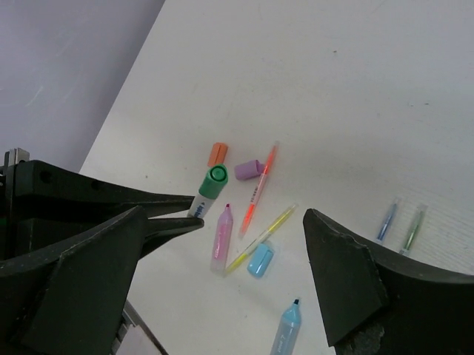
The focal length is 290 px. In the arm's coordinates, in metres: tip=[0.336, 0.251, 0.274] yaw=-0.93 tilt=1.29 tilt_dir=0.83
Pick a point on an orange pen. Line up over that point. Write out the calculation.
Orange pen: at (270, 159)
Going straight down, the gripper lands at: (345, 255)
Gap right in the image: about -0.093 m
Gap up in the image: about 0.145 m
Image right, in the arm's axes = (cos(yaw), sin(yaw)) = (cos(-0.93), sin(-0.93)) = (0.598, -0.802)
Image up, in the arm's axes = (-sin(yaw), cos(yaw)) = (0.802, 0.598)
Move = gap right * image right + gap up * image up = -0.093 * (0.598, -0.802) + 0.145 * (0.802, 0.598) = (0.061, 0.161) m
New position = tip + move = (0.336, 0.251) + (0.061, 0.161) = (0.397, 0.412) m
Length of the move = sqrt(0.061^2 + 0.161^2) = 0.172 m
Lined up to begin with (within 0.02 m)? 0.172 >= 0.02, so no
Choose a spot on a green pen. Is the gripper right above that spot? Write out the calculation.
Green pen: at (413, 231)
Going straight down, the gripper lands at: (345, 255)
Gap right in the image: about 0.075 m
Gap up in the image: about 0.022 m
Image right, in the arm's axes = (cos(yaw), sin(yaw)) = (cos(-0.93), sin(-0.93)) = (0.598, -0.802)
Image up, in the arm's axes = (-sin(yaw), cos(yaw)) = (0.802, 0.598)
Move = gap right * image right + gap up * image up = 0.075 * (0.598, -0.802) + 0.022 * (0.802, 0.598) = (0.062, -0.047) m
New position = tip + move = (0.336, 0.251) + (0.062, -0.047) = (0.398, 0.204) m
Length of the move = sqrt(0.062^2 + (-0.047)^2) = 0.078 m
Lined up (within 0.02 m)? 0.078 >= 0.02, so no
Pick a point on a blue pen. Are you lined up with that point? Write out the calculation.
Blue pen: at (286, 333)
Going straight down, the gripper lands at: (345, 255)
Gap right in the image: about -0.080 m
Gap up in the image: about -0.092 m
Image right, in the arm's axes = (cos(yaw), sin(yaw)) = (cos(-0.93), sin(-0.93)) = (0.598, -0.802)
Image up, in the arm's axes = (-sin(yaw), cos(yaw)) = (0.802, 0.598)
Move = gap right * image right + gap up * image up = -0.080 * (0.598, -0.802) + (-0.092) * (0.802, 0.598) = (-0.122, 0.009) m
New position = tip + move = (0.336, 0.251) + (-0.122, 0.009) = (0.214, 0.260) m
Length of the move = sqrt((-0.122)^2 + 0.009^2) = 0.122 m
Lined up (within 0.02 m)? 0.122 >= 0.02, so no
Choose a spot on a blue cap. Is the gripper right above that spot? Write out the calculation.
Blue cap: at (262, 257)
Going straight down, the gripper lands at: (345, 255)
Gap right in the image: about -0.107 m
Gap up in the image: about 0.001 m
Image right, in the arm's axes = (cos(yaw), sin(yaw)) = (cos(-0.93), sin(-0.93)) = (0.598, -0.802)
Image up, in the arm's axes = (-sin(yaw), cos(yaw)) = (0.802, 0.598)
Move = gap right * image right + gap up * image up = -0.107 * (0.598, -0.802) + 0.001 * (0.802, 0.598) = (-0.063, 0.086) m
New position = tip + move = (0.336, 0.251) + (-0.063, 0.086) = (0.273, 0.337) m
Length of the move = sqrt((-0.063)^2 + 0.086^2) = 0.107 m
Lined up (within 0.02 m)? 0.107 >= 0.02, so no
